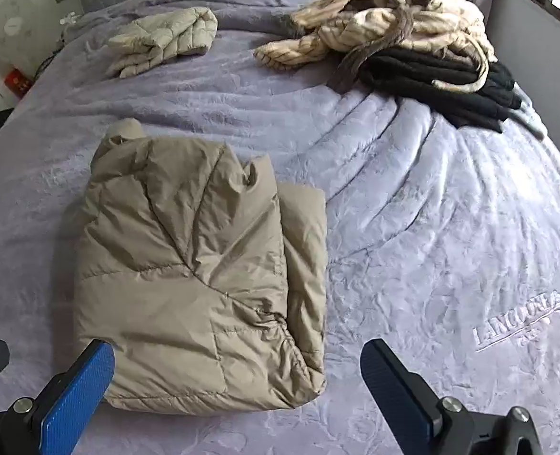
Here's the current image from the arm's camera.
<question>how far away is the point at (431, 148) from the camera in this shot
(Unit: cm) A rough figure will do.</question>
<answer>42 cm</answer>
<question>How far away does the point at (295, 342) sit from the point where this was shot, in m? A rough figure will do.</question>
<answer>0.25 m</answer>
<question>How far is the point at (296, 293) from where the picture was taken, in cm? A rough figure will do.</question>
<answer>26 cm</answer>
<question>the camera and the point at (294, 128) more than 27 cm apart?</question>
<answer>yes</answer>
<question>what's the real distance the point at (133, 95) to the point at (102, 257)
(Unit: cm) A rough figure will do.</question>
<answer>53 cm</answer>
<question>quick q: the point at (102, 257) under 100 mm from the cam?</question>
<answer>no</answer>
